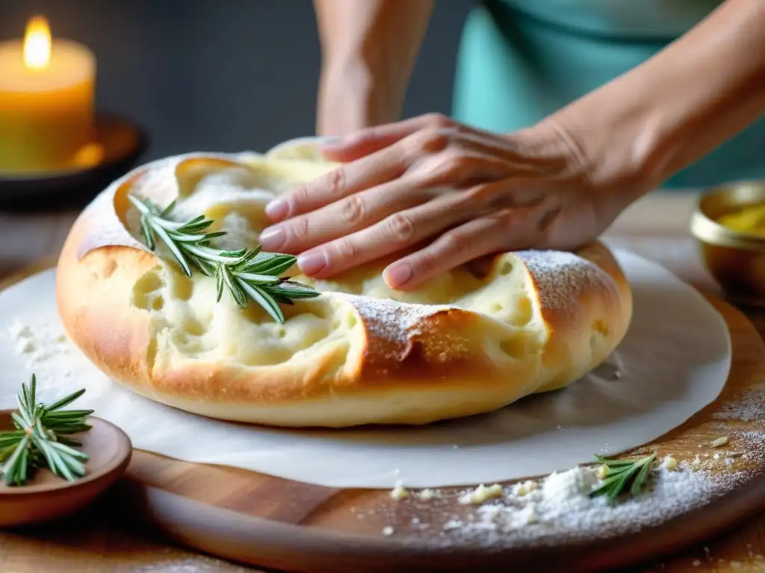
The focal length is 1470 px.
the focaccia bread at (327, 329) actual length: 10.7 inches
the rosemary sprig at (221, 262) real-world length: 4.0 inches
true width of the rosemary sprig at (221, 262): 1.3 inches
